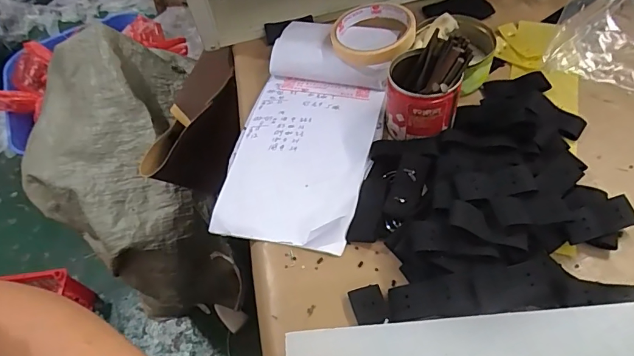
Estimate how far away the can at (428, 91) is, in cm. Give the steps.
Edges: (437, 29), (403, 140)
True size ≈ 10.5 cm
Size in pixels = √((437 − 403)² + (140 − 29)²) = 116 px
Focal length ≈ 430 px
Distance from the camera = focal length × true size / size in pixels = 430 × 10.5 / 116 = 38.9 cm
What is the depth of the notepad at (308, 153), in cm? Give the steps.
Edges: (331, 24), (260, 240)
True size ≈ 22.7 cm
Size in pixels = √((331 − 260)² + (240 − 24)²) = 227 px
Distance from the camera = focal length × true size / size in pixels = 430 × 22.7 / 227 = 43.0 cm
